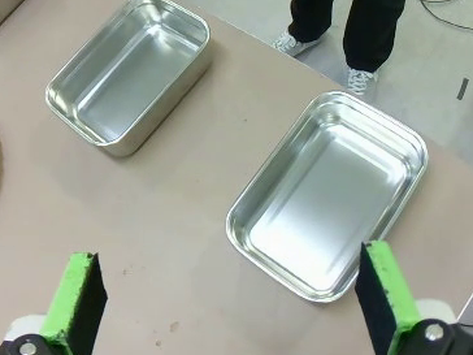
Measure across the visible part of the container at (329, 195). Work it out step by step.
Real size: about 13.3 cm
Edges: (270, 154), (385, 233)
Size in pixels = sqrt((385 - 270)^2 + (233 - 154)^2) = 140 px
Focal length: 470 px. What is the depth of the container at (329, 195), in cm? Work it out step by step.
Depth = focal length * real size / size in pixels = 470 * 13.3 / 140 = 44.6 cm
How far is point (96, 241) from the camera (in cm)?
49.0
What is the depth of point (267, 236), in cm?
45.7
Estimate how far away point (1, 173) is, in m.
0.55
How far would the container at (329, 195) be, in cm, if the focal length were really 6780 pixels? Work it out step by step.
Depth = focal length * real size / size in pixels = 6780 * 13.3 / 140 = 644.1 cm
